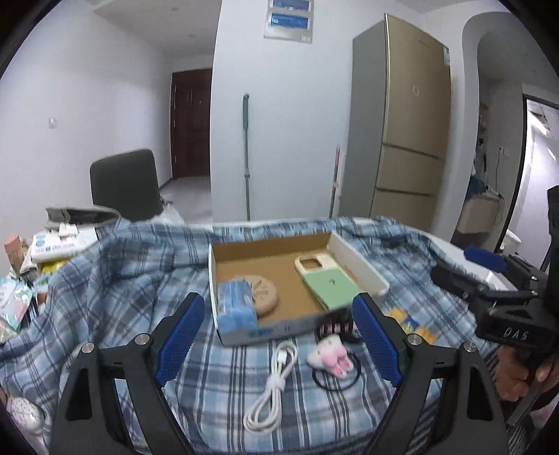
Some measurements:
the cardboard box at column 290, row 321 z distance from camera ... 23 centimeters
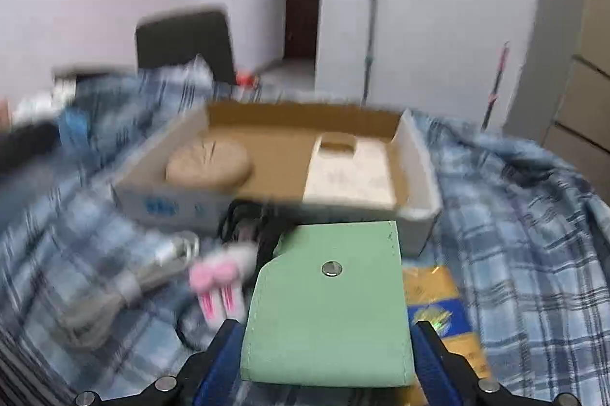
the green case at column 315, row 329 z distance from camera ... 12 centimeters
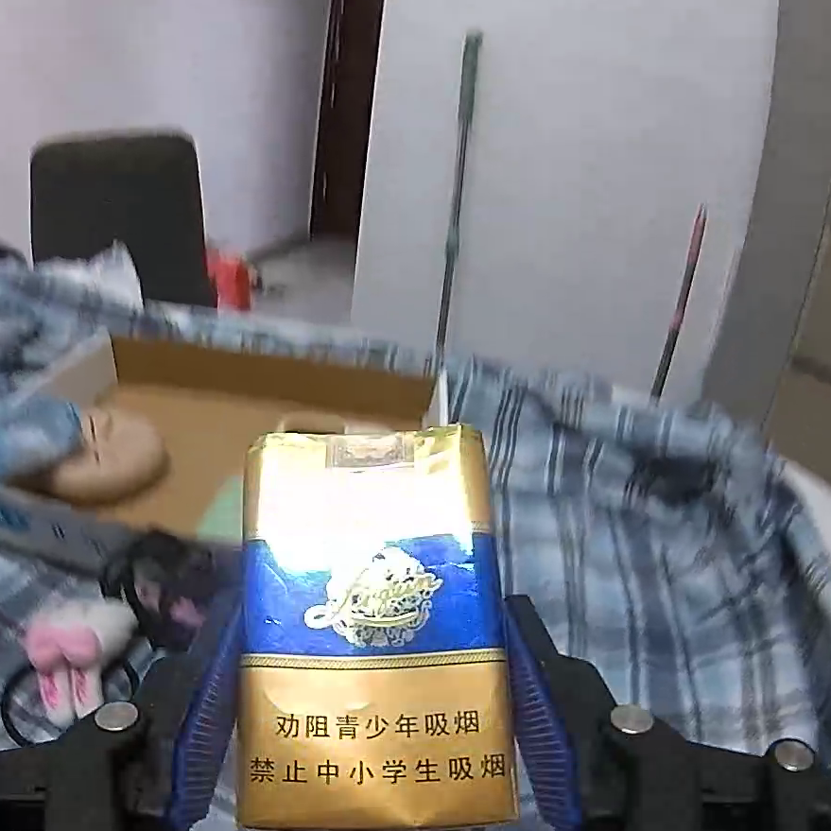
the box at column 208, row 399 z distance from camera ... 39 centimeters
